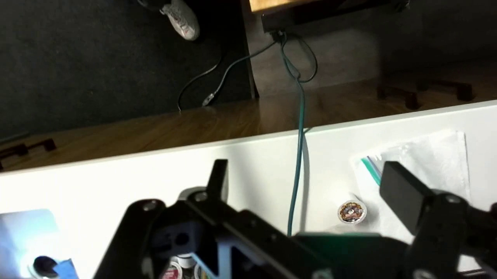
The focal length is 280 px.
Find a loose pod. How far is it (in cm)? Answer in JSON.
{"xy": [351, 211], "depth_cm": 49.8}
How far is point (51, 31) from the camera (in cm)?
134.1
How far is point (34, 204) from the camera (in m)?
0.626
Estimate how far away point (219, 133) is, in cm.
66.4
